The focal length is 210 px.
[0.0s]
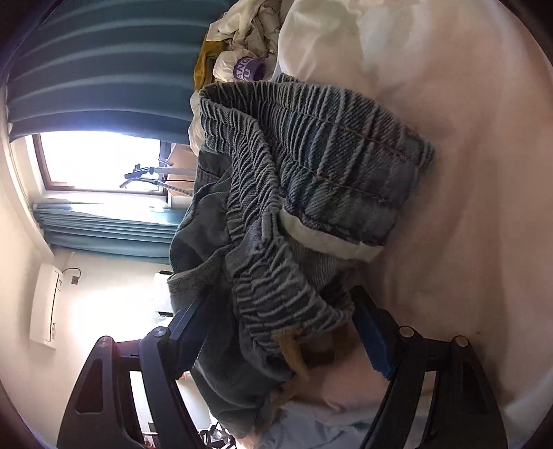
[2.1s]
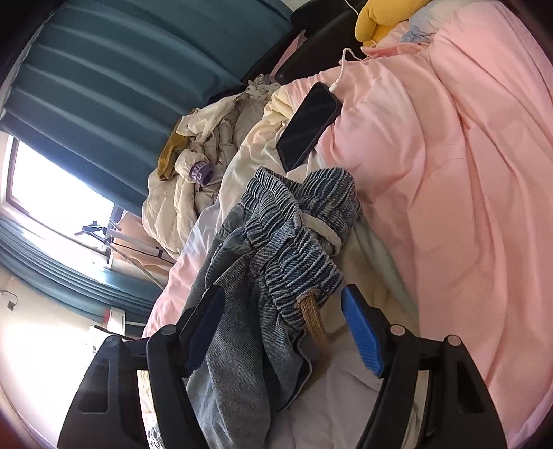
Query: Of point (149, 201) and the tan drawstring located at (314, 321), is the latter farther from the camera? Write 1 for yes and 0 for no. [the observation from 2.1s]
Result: 0
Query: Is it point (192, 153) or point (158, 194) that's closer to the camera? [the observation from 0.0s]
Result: Going with point (192, 153).
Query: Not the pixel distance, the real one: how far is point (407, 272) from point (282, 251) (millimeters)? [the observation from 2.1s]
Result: approx 95mm
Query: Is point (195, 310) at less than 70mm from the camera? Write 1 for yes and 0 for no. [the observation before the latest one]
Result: 0
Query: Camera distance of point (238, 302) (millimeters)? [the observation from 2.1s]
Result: Roughly 152mm.
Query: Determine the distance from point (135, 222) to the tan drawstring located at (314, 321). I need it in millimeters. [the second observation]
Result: I'd say 1511mm.
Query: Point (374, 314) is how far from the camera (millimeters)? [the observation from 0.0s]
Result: Maybe 81mm.
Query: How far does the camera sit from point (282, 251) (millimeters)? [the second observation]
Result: 145mm or so.
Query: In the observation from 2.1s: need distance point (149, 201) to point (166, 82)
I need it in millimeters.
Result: Roughly 719mm.
